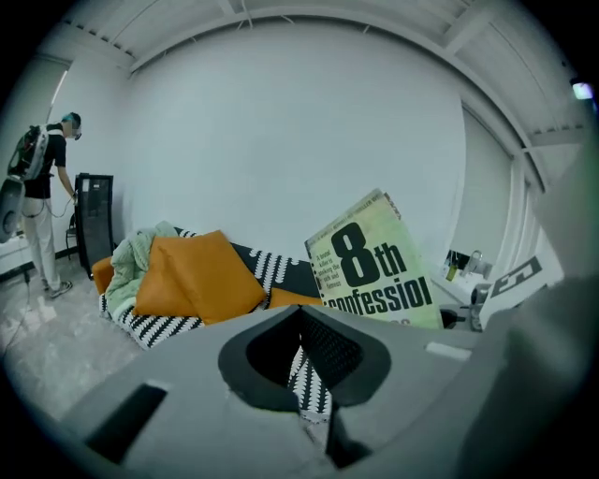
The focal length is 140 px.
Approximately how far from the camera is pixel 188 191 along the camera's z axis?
0.866 m

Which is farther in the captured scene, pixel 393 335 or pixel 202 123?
pixel 202 123

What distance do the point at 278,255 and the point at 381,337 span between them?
0.838m

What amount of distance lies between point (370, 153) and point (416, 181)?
1.152ft

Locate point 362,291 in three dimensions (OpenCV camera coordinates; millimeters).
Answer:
(83, 71, 170)

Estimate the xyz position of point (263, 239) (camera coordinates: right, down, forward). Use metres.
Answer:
(-0.230, 0.017, 0.880)

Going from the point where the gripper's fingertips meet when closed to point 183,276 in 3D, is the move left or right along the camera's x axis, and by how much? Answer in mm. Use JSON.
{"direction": "left", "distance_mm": 533}

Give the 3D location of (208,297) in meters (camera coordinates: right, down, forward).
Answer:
(-0.407, 0.267, 0.538)

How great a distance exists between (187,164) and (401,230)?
1.296 meters

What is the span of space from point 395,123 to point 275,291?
1300 mm

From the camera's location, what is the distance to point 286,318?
85 mm

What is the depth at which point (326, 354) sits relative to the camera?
2.88 inches

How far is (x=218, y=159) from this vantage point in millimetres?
806

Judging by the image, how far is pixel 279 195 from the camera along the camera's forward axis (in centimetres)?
82.0

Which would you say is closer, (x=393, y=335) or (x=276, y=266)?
(x=393, y=335)

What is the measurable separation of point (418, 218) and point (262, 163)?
105.8 cm

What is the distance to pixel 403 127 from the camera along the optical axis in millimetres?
652

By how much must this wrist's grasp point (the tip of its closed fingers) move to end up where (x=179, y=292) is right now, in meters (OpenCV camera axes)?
(-0.574, 0.207, 0.412)

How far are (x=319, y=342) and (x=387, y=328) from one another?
1.68 inches

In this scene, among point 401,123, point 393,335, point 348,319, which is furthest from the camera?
point 401,123

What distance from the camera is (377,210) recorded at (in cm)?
16.0

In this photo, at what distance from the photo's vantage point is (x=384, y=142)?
69.4 cm

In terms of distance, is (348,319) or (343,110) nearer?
(348,319)

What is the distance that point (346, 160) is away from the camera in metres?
0.743

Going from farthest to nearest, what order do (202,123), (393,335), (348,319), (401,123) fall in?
(202,123) > (401,123) > (348,319) > (393,335)

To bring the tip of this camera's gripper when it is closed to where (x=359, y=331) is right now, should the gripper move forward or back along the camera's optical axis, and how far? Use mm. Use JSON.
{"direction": "back", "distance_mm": 48}

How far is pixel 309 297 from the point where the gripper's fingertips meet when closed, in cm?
73.5
